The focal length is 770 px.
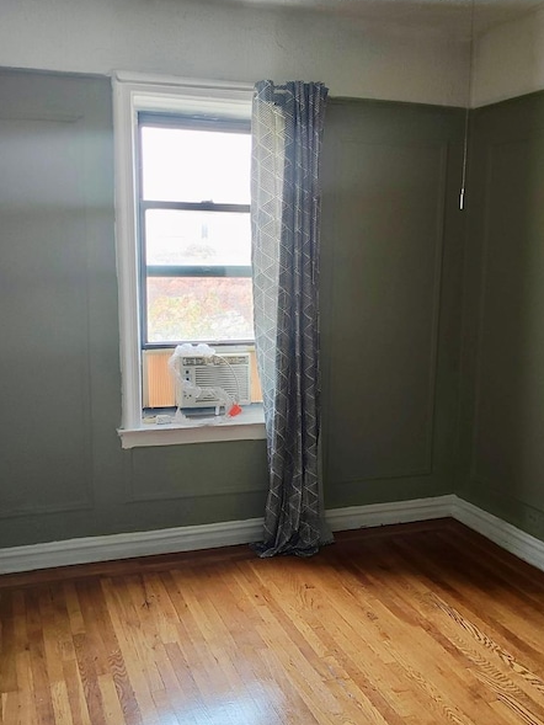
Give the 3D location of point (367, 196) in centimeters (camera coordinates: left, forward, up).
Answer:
(-50, 407, 87)

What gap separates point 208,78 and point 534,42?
5.15 ft

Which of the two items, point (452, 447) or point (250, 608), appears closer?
point (250, 608)

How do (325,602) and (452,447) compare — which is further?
(452,447)

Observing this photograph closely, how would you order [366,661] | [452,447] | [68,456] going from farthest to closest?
[452,447]
[68,456]
[366,661]

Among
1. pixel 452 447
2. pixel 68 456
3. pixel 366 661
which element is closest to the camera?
pixel 366 661

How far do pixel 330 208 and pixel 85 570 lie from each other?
2179 millimetres

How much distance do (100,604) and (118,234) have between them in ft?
5.53

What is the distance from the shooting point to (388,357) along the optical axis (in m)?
4.23

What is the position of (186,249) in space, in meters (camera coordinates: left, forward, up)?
(0.43, 3.95, 0.57)

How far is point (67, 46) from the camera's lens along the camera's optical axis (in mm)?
3497

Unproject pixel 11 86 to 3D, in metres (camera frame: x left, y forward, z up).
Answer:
(1.14, 3.45, 1.20)

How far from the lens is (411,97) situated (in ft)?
13.4

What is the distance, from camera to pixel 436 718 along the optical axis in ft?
8.36

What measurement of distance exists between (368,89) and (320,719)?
300cm

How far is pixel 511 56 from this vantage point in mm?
3886

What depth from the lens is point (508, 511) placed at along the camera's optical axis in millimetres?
4017

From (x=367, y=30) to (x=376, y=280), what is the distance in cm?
126

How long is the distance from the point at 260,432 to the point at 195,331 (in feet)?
2.05

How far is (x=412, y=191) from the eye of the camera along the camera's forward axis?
4163 mm

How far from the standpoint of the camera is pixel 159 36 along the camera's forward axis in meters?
3.62

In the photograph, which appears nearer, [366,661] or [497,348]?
[366,661]

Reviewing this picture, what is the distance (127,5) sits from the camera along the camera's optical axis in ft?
11.7
